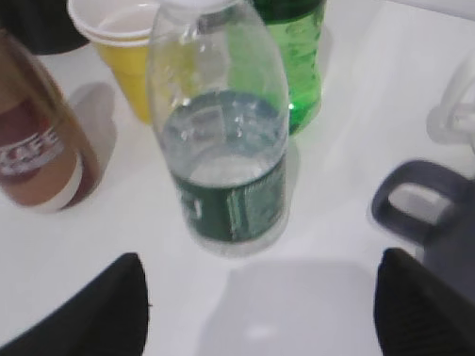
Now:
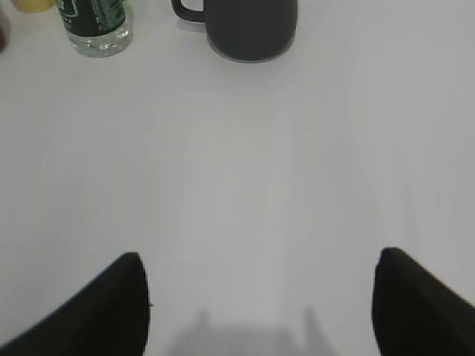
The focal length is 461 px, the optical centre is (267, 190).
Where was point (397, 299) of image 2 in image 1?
on the gripper
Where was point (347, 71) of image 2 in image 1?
out of view
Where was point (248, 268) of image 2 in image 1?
out of view
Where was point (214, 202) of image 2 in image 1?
out of view
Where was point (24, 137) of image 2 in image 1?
out of view
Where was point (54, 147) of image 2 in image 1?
out of view
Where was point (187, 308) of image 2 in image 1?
out of view
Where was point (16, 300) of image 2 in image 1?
out of view
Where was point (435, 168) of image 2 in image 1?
out of view
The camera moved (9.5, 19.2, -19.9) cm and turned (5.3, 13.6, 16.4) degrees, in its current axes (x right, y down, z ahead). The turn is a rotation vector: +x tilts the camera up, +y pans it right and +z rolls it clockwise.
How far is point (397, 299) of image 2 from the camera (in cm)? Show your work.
Same point in image 1: it moves with the camera, so can't triangulate
Depth ≈ 10.1 cm
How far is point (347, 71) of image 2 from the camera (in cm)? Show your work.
Same point in image 1: out of view, so can't triangulate
Depth ≈ 41.6 cm
